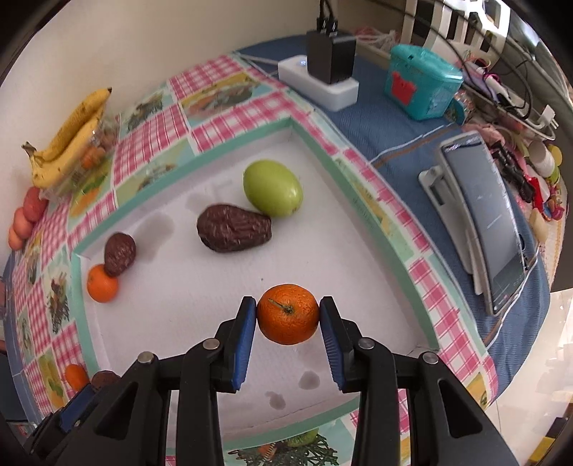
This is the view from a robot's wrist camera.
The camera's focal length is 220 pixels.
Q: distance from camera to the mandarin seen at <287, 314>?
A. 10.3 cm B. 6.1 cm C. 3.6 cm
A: A.
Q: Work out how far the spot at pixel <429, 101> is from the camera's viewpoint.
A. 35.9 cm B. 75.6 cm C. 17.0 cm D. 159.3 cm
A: C.
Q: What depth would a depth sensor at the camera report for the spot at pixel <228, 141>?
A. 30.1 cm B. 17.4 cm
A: B.
